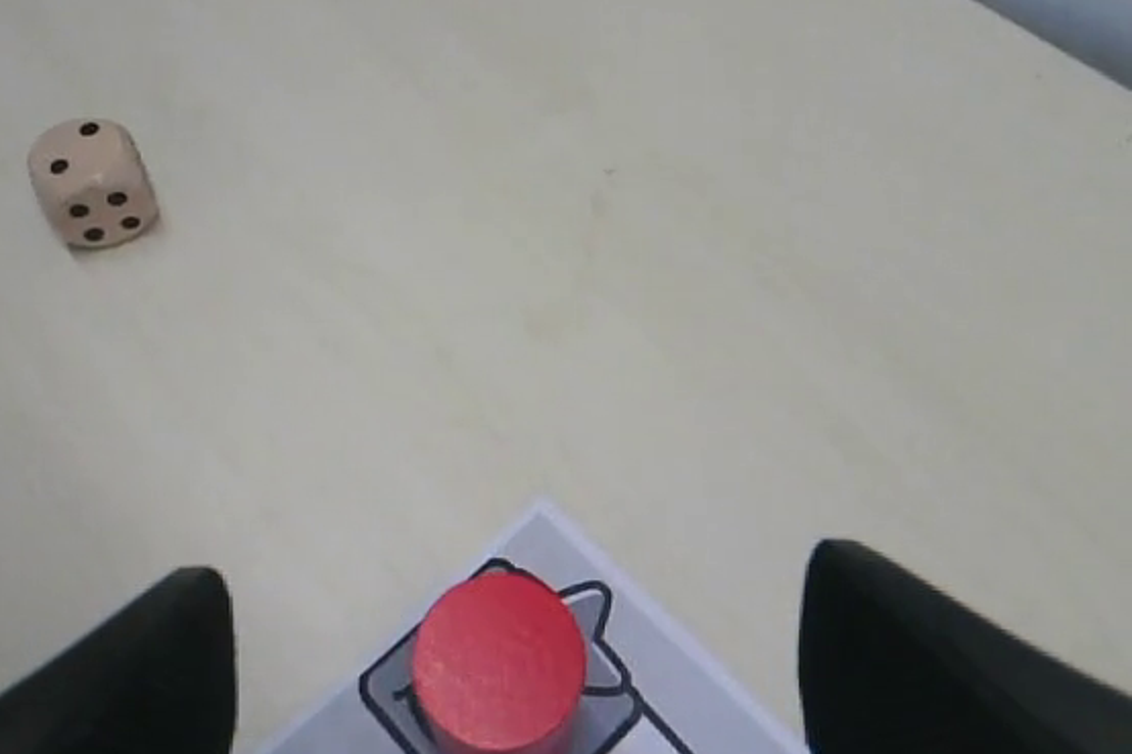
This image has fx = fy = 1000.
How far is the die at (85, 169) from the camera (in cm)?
29.5
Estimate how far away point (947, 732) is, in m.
0.086
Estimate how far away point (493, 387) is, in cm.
29.1
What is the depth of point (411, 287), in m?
0.311
